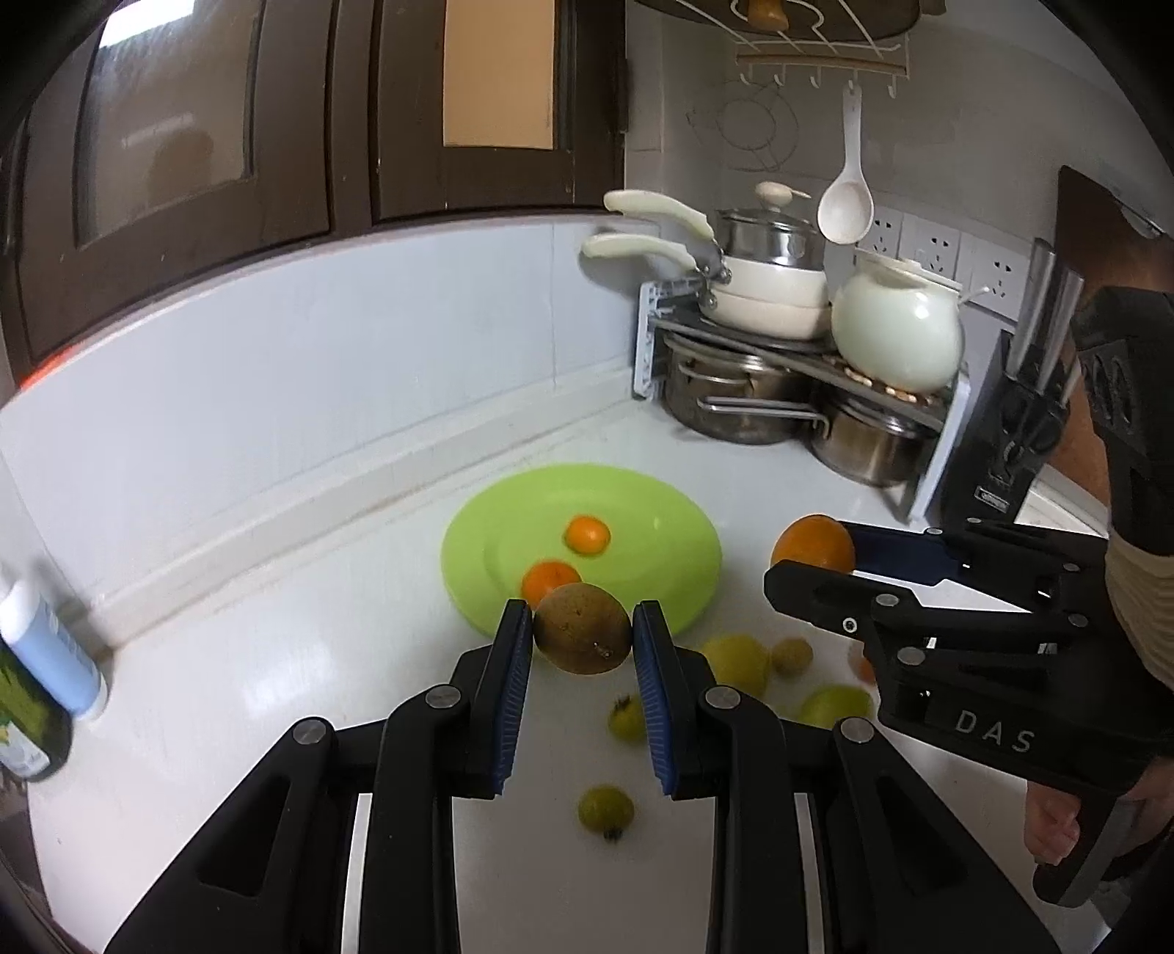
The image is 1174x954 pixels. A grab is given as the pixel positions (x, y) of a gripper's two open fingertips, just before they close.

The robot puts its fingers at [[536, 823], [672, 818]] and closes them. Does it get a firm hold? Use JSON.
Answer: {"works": true}

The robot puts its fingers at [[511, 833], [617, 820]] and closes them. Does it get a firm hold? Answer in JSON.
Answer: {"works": false, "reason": "finger_hits_object"}

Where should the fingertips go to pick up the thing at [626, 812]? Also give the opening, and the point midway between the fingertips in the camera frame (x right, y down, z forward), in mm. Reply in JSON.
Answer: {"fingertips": [[558, 806], [650, 826]], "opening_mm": 51, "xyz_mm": [12, 171, 196]}

